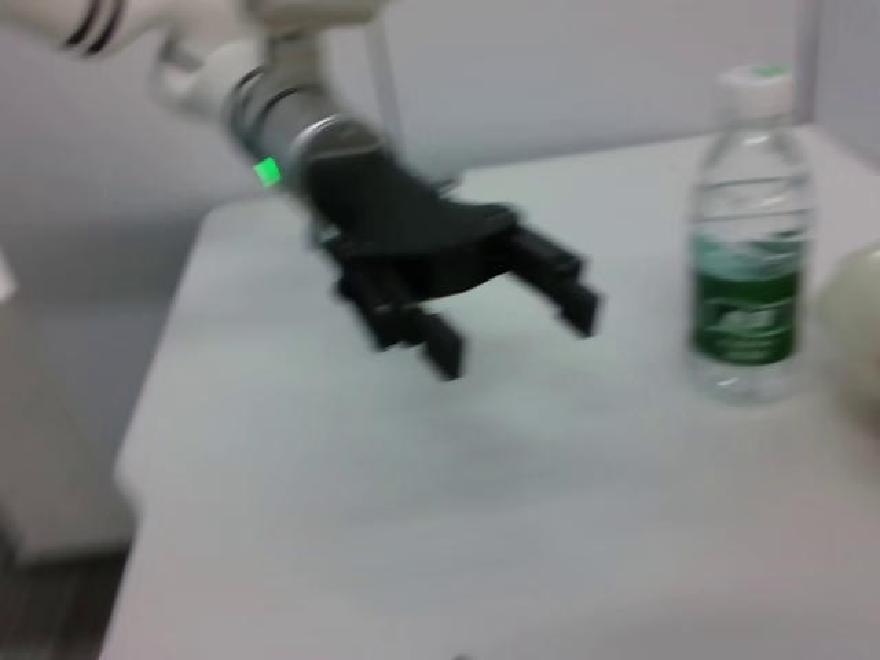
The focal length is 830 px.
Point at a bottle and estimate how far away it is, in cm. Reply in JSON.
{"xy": [745, 248], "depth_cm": 41.5}
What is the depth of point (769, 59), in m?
0.794
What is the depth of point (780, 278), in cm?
41.7
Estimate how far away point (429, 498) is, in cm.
42.7
